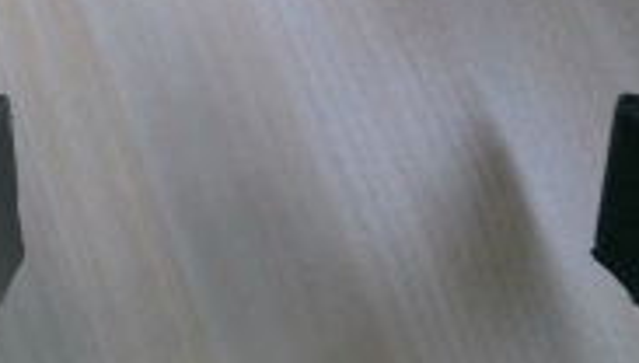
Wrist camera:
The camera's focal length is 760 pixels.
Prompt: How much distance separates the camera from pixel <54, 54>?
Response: Roughly 5.1 inches.

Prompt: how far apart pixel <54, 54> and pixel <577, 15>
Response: Roughly 3.6 inches.

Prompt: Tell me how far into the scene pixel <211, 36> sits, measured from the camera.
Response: Roughly 5.2 inches.

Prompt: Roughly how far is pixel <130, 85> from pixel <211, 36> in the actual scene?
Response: Roughly 0.7 inches.

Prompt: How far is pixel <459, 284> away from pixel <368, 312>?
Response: Roughly 0.6 inches.

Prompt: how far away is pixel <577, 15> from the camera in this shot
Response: Roughly 5.3 inches.

